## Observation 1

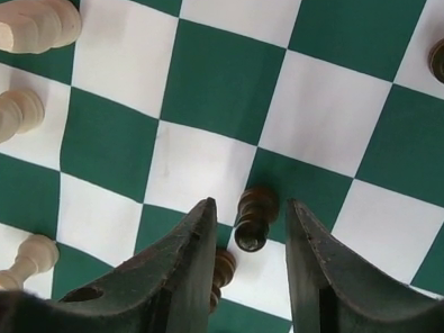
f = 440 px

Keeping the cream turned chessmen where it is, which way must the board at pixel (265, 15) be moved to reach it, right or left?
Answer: left
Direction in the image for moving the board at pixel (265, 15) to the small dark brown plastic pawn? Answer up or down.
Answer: down
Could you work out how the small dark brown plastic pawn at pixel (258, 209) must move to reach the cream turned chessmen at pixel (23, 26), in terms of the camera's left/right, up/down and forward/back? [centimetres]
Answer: 6.7 cm left, then 5.6 cm up, then 2.5 cm back
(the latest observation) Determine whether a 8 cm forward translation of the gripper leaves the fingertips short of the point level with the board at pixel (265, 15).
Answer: no
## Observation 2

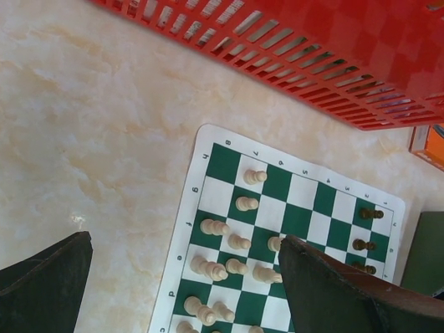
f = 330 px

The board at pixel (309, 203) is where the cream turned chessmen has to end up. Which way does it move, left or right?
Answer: right
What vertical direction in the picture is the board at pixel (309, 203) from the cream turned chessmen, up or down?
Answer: up
